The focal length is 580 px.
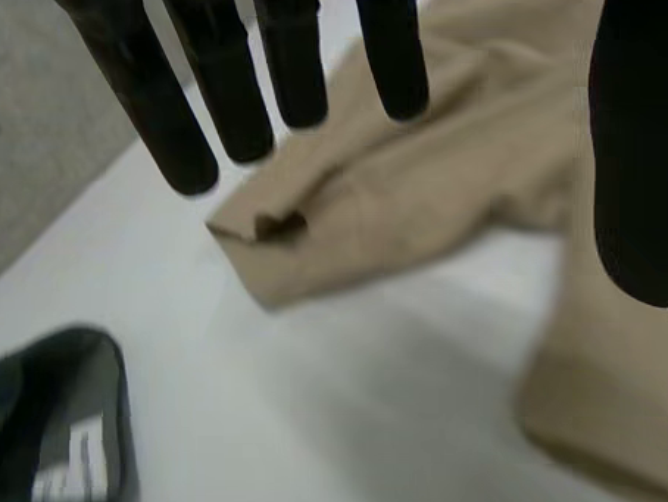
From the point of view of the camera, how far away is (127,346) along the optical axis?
1.283 feet

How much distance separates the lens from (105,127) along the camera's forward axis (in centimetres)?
66.3

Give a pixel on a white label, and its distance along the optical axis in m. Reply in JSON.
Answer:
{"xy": [94, 476], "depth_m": 0.292}

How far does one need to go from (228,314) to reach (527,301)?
7.22 inches

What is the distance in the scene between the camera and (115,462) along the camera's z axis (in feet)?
0.97

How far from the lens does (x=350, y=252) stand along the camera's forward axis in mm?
320

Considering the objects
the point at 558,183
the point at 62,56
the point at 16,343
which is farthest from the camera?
the point at 62,56

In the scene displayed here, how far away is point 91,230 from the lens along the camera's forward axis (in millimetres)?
574

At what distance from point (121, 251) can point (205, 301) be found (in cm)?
16.1

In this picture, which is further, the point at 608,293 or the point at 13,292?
the point at 13,292

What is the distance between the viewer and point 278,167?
424 mm

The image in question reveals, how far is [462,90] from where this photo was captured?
1.168ft

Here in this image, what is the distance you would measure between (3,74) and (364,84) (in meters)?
0.39

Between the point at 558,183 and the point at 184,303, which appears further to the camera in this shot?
the point at 184,303

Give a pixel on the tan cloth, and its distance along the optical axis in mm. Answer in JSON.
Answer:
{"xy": [399, 178], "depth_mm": 338}

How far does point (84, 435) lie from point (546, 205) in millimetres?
266

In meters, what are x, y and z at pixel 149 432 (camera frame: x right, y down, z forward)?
(-0.099, 0.098, 0.321)

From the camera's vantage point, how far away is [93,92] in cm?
64.7

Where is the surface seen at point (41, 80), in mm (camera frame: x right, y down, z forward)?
(-298, -175, 618)
